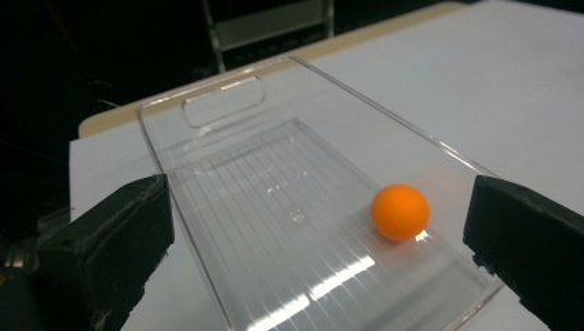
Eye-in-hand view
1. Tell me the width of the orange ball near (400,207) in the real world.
1.5 inches
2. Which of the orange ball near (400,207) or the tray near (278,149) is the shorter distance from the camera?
The orange ball
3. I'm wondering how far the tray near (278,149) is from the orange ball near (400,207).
6.0 inches
